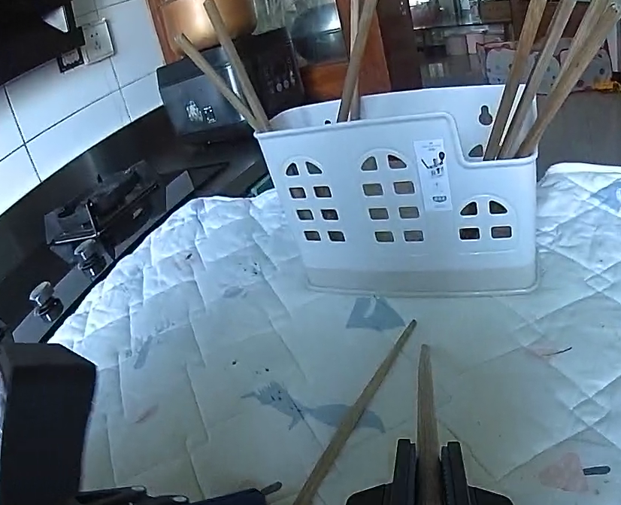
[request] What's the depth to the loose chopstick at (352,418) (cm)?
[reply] Approximately 26.6 cm.
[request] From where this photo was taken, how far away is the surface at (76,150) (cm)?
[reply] I'd say 107.1 cm.
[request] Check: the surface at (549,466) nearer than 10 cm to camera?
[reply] Nope.
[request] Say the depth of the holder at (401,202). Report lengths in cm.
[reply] Roughly 31.2 cm from the viewpoint.
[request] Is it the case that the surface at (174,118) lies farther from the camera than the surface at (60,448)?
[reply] Yep.
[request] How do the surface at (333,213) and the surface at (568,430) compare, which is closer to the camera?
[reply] the surface at (568,430)
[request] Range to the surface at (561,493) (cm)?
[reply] About 17.8 cm.
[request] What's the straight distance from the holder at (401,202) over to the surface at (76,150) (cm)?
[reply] ~104.4 cm
